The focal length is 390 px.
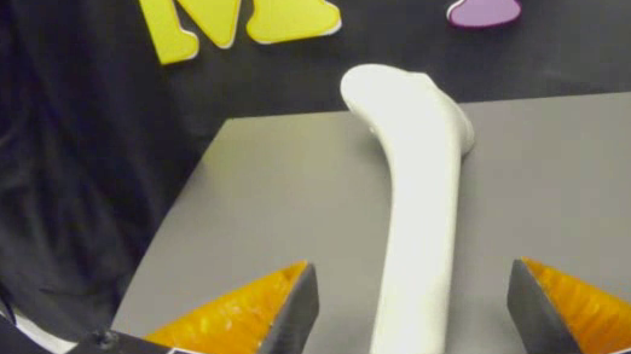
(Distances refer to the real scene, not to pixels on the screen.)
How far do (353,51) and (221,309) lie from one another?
729 mm

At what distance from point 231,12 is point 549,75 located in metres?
0.721

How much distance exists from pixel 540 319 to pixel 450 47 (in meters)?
0.749

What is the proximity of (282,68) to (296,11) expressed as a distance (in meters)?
0.146

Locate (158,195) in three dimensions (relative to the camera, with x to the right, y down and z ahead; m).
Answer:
(-0.151, 0.025, 0.350)

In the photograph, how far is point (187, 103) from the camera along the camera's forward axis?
0.896 meters

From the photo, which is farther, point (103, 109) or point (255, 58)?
point (255, 58)

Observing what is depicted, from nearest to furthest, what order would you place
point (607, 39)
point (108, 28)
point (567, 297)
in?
point (567, 297) → point (108, 28) → point (607, 39)

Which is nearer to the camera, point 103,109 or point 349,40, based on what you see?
point 103,109

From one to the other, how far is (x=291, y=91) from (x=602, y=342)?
0.817m

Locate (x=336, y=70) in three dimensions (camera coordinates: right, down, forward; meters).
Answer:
(0.039, -0.254, 0.791)

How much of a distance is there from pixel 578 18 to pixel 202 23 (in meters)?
0.814

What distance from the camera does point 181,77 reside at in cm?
84.9

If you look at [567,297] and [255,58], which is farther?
[255,58]

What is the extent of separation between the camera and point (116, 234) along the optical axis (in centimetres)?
36.4

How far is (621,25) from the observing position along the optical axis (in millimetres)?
601

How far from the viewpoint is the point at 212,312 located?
0.118 metres

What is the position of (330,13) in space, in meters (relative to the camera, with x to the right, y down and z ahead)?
(0.017, -0.361, 0.702)

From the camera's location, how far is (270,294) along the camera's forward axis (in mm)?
132

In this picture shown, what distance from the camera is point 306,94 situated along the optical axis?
84.0 centimetres

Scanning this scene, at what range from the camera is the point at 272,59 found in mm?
788

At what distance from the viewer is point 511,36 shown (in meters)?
0.688

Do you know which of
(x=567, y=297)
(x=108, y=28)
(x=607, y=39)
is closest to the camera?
(x=567, y=297)
